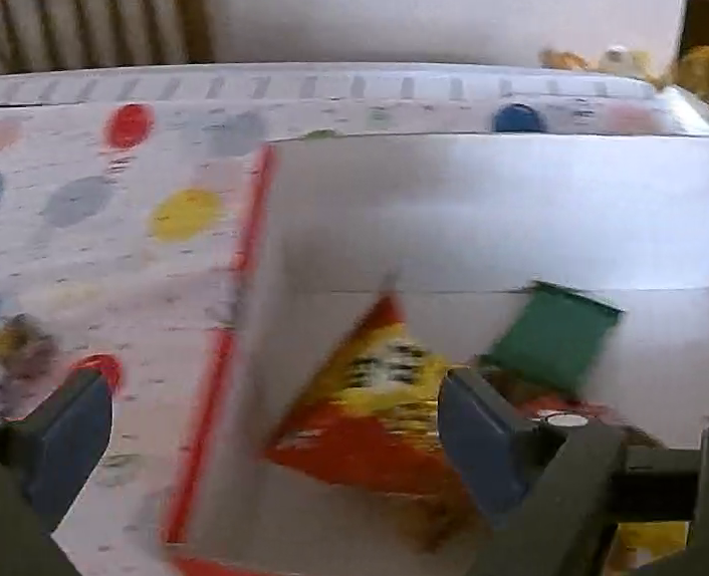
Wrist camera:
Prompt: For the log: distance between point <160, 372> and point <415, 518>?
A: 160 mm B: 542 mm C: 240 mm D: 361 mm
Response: A

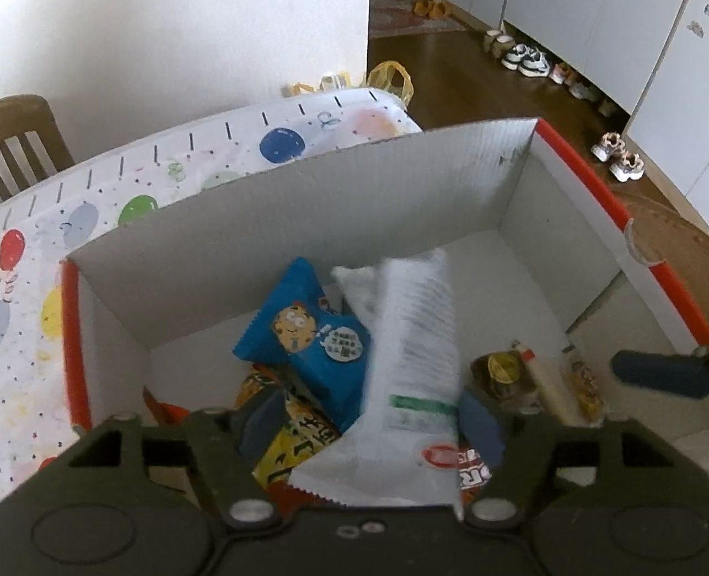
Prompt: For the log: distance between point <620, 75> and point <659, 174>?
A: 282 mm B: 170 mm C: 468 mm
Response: C

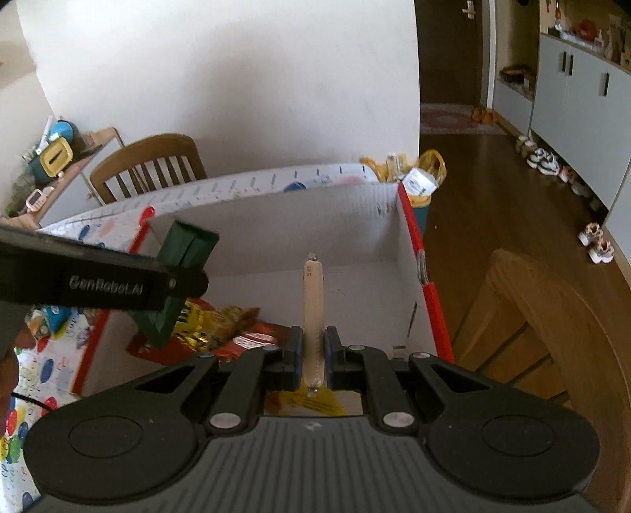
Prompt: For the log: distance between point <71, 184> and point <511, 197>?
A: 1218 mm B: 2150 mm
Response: B

